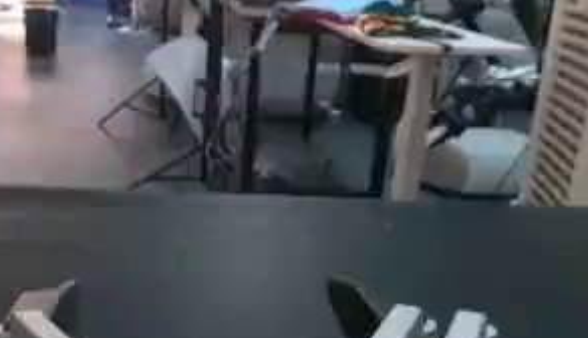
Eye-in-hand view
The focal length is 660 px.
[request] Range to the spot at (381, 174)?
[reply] 2.6 meters
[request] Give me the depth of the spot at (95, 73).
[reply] 4.5 meters
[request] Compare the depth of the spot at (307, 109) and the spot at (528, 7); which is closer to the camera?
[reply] the spot at (528, 7)
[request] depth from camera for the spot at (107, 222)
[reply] 0.5 meters
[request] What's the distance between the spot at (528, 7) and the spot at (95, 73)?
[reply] 2.9 meters
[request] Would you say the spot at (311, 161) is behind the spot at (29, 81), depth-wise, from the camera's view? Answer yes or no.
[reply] no
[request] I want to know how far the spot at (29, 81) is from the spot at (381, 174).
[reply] 2.7 meters
